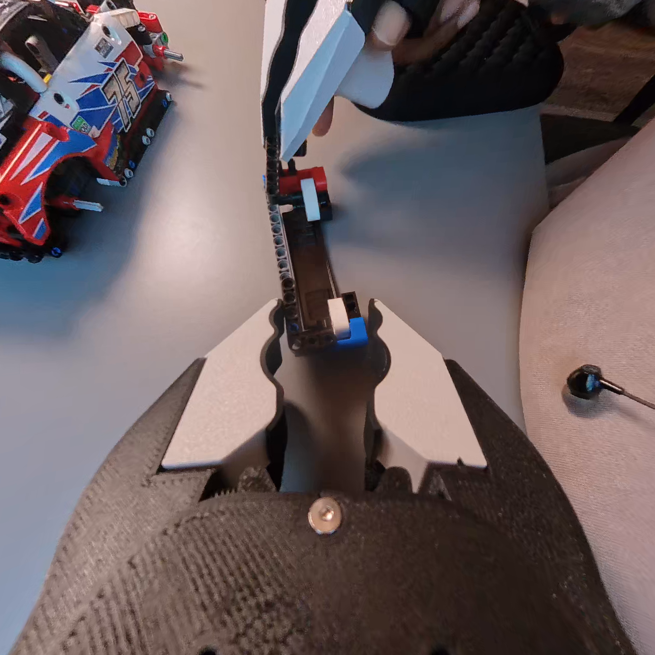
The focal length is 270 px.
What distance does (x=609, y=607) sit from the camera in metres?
0.044

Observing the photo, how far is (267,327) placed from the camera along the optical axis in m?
0.109

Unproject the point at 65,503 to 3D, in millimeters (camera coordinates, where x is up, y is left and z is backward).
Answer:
(-85, 127, -133)

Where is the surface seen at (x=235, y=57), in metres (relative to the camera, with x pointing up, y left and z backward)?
(0.238, 0.081, -0.242)

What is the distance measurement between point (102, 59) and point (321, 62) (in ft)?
0.515

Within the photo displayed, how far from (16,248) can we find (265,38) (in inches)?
7.09

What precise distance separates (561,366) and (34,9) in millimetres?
331

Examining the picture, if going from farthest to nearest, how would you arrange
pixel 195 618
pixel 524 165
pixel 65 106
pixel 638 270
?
pixel 524 165
pixel 65 106
pixel 638 270
pixel 195 618

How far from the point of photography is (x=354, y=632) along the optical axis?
1.50 inches

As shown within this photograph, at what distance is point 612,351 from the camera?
116mm

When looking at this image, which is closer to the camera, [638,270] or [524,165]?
[638,270]

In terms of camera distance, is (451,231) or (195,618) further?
(451,231)

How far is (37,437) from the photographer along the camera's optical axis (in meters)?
0.142

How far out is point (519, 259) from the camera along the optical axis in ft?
0.608

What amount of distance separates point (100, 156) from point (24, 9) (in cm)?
6.7

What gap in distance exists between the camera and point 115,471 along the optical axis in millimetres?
61

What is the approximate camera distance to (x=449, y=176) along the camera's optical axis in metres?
0.207
